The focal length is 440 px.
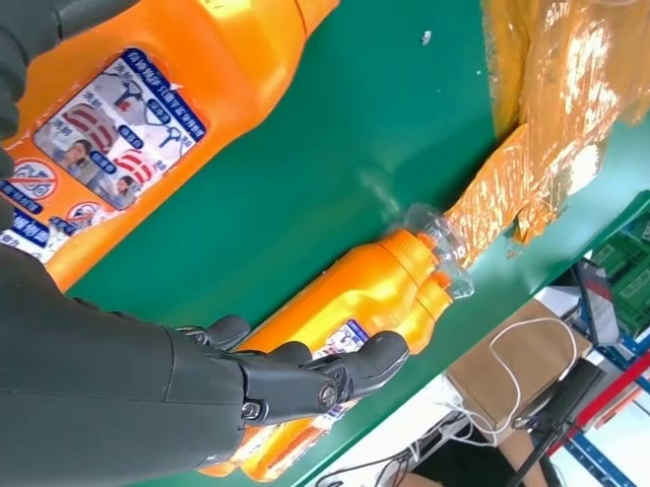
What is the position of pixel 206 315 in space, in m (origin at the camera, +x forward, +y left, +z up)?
(0.337, 0.093, -0.056)

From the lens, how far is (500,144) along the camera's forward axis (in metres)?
0.42

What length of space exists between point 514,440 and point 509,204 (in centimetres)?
64.8

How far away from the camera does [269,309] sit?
0.38 metres

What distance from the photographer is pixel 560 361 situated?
2.380 ft

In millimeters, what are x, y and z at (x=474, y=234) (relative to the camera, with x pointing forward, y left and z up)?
(437, -147, 8)

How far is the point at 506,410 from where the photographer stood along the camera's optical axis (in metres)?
0.71

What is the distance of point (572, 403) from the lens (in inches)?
27.78

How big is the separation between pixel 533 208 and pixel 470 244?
0.14 metres

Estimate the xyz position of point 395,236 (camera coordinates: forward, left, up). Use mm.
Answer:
(377, -60, 6)

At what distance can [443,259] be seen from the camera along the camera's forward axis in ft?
1.33

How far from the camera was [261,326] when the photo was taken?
1.200 ft

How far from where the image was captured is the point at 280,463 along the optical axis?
421 mm

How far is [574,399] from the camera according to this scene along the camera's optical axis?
27.82 inches

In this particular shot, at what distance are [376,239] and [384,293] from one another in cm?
6.7
